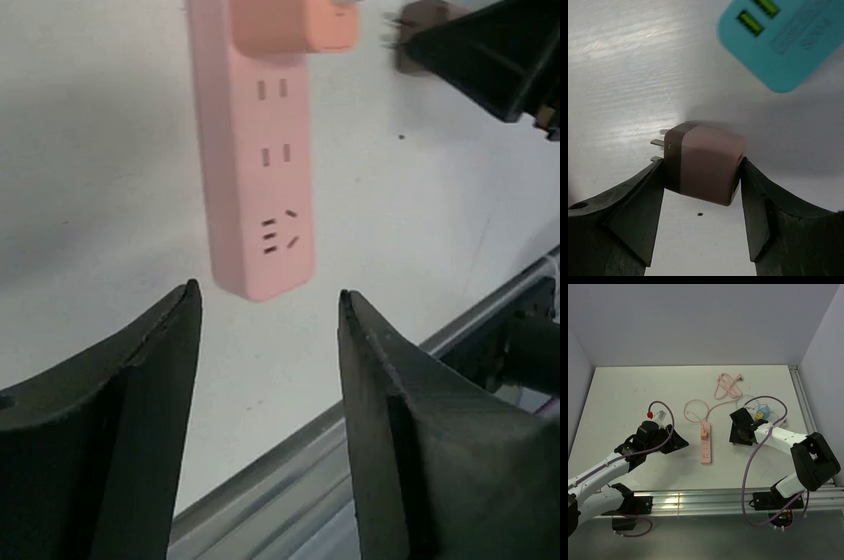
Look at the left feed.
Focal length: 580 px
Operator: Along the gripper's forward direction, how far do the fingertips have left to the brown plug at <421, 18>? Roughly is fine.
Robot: 0.23 metres.
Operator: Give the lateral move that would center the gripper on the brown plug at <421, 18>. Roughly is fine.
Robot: 0.08 metres to the right.
